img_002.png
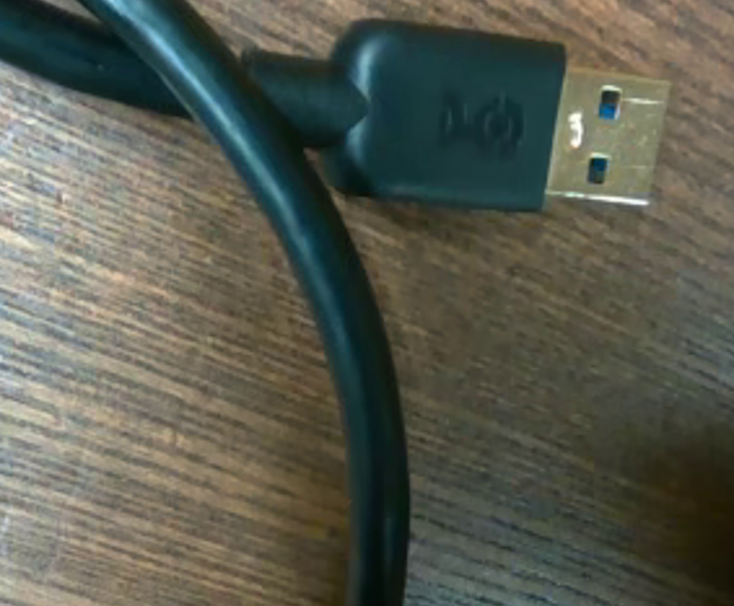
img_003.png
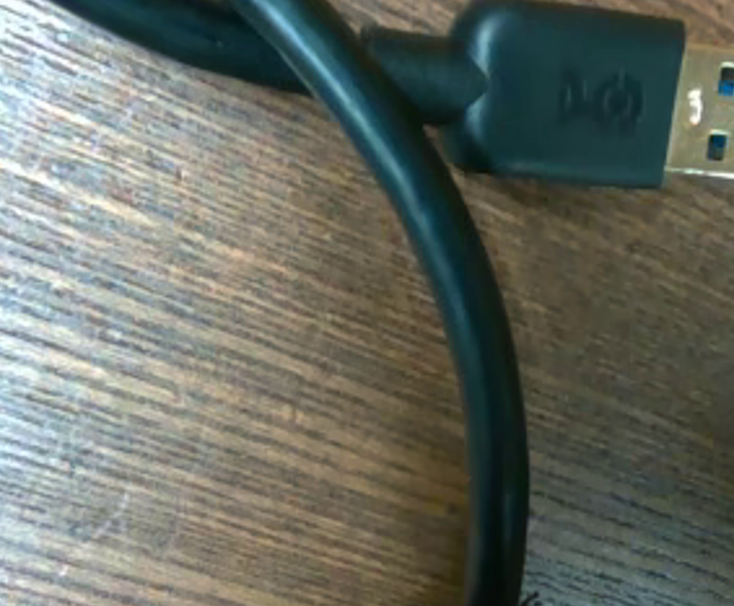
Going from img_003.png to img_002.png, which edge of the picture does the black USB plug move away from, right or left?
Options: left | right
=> right
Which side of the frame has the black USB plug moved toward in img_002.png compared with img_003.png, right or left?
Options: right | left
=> left
